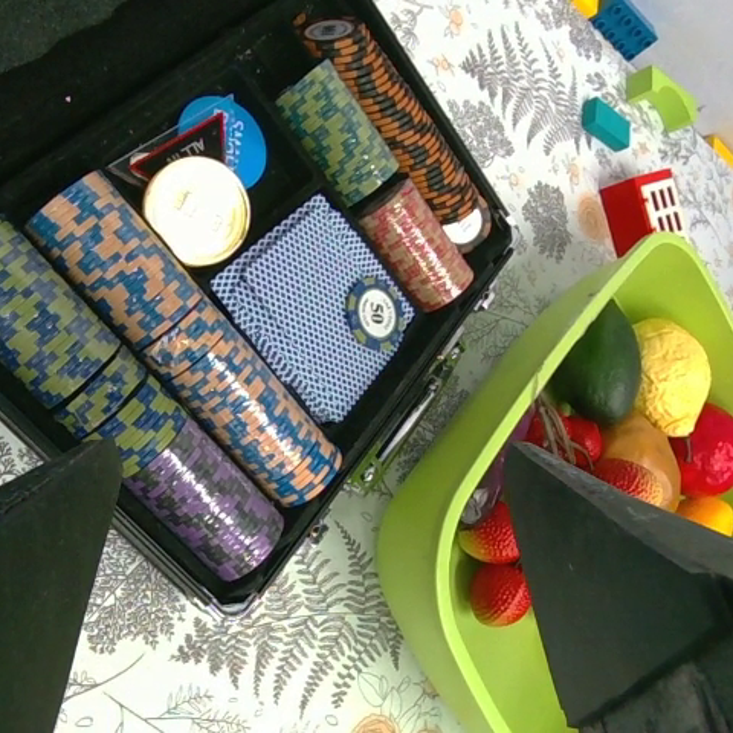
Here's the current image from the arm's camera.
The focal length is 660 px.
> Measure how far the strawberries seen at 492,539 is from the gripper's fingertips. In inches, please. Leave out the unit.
10.6
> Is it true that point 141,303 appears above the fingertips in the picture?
yes
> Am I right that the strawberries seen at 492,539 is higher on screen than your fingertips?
no
